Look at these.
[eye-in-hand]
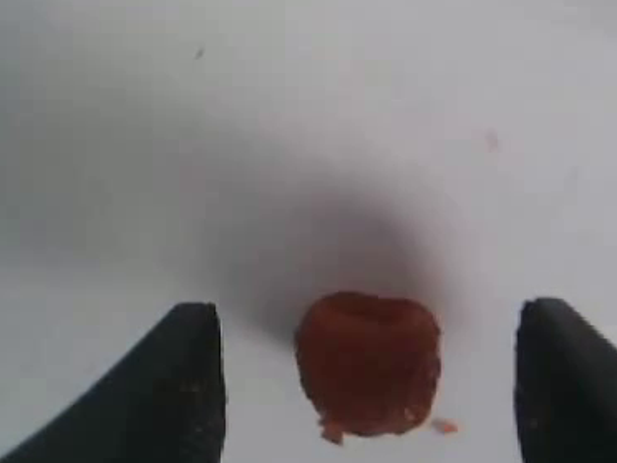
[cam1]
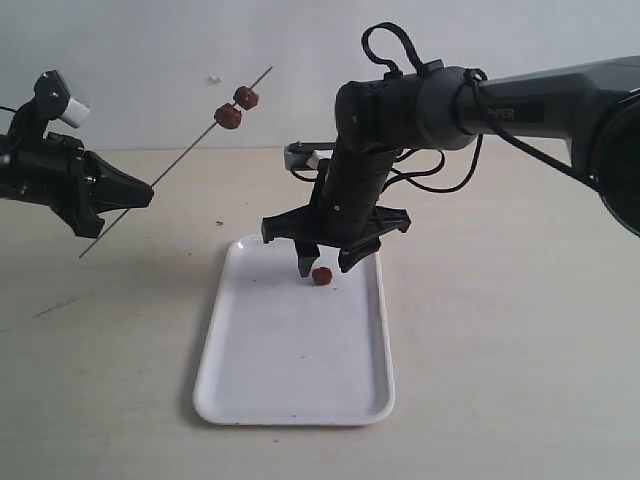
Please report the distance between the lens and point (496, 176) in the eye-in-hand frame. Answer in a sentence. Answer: The depth at point (496, 176) in the eye-in-hand frame is 135 mm.
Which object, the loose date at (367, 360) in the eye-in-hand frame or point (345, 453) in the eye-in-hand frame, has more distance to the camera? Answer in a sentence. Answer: Depth comparison of the loose date at (367, 360) in the eye-in-hand frame and point (345, 453) in the eye-in-hand frame: the farther is point (345, 453) in the eye-in-hand frame.
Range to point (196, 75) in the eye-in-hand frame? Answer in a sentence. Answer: Point (196, 75) in the eye-in-hand frame lies at roughly 143 mm from the camera.
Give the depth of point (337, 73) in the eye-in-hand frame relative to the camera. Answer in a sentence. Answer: In camera coordinates, point (337, 73) in the eye-in-hand frame has a depth of 137 mm.
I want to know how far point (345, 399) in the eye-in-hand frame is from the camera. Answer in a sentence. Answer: The image puts point (345, 399) in the eye-in-hand frame at a depth of 131 mm.
